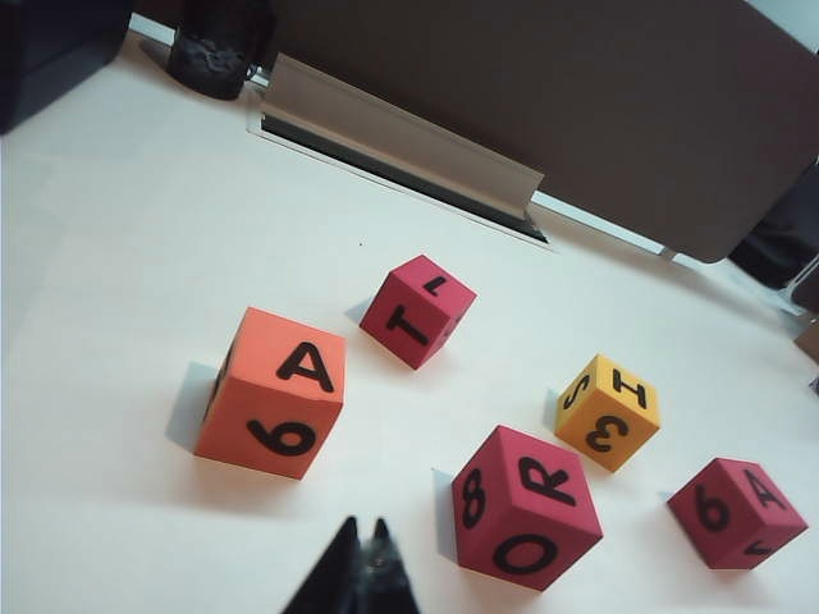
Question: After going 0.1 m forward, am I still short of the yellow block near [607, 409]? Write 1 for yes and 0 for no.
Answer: 1

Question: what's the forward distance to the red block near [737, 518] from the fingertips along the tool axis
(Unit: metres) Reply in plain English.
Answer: Approx. 0.192 m.

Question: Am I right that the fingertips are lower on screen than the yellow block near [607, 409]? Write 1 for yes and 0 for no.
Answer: 1.

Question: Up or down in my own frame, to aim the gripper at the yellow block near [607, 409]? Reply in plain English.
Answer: Move the gripper down.

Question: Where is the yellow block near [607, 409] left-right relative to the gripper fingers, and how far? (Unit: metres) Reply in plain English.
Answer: 0.131 m to the right, roughly.

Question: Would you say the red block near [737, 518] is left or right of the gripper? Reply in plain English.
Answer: Hmm, right.

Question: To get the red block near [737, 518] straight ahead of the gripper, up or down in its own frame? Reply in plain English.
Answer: Move the gripper down.

